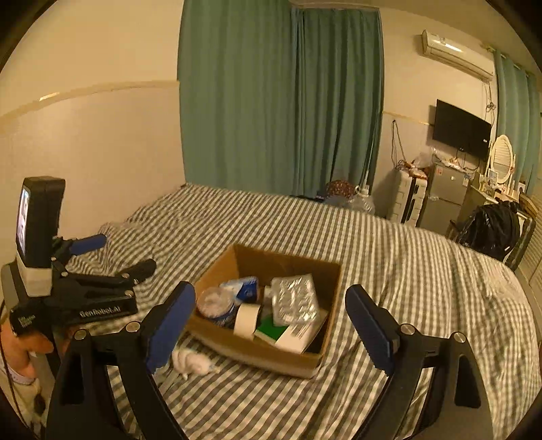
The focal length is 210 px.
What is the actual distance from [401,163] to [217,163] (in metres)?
1.768

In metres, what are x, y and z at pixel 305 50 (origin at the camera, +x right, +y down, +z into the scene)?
(0.380, -1.957, 1.673)

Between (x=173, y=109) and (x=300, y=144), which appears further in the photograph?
(x=300, y=144)

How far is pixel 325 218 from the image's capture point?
0.641m

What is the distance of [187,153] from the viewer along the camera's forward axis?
945 mm

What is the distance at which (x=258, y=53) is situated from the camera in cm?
117.7

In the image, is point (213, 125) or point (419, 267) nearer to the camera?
point (419, 267)

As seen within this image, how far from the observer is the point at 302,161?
233.6 cm

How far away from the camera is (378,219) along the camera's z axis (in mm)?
640

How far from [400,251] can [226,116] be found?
45.69 inches

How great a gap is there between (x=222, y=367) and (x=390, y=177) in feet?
7.459

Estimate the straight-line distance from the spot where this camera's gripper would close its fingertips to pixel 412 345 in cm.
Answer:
9.0

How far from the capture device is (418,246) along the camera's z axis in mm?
490

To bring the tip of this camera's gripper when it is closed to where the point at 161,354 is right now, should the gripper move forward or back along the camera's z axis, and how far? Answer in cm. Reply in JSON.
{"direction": "back", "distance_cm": 6.3}

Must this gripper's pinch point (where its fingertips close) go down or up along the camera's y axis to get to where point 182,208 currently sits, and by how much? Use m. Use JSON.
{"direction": "up", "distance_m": 0.105}

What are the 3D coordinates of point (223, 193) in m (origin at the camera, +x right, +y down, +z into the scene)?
(-0.193, -0.136, 0.837)

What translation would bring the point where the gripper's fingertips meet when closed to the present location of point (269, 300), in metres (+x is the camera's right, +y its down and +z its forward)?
(-0.003, 0.088, 0.212)

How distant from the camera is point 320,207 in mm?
695

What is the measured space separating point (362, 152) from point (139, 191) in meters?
2.160

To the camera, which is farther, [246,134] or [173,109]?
[246,134]

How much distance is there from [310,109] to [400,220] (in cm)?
151.3

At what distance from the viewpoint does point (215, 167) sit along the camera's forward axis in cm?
120.7

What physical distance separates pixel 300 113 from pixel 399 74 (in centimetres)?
122.3

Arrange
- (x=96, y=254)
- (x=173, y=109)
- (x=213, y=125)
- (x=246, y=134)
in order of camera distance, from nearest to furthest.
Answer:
1. (x=96, y=254)
2. (x=173, y=109)
3. (x=213, y=125)
4. (x=246, y=134)

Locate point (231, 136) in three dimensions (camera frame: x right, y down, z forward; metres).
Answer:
(-0.250, -0.582, 1.243)

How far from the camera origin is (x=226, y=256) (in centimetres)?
39.4

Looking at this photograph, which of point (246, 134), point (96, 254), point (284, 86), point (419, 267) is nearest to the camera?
point (419, 267)
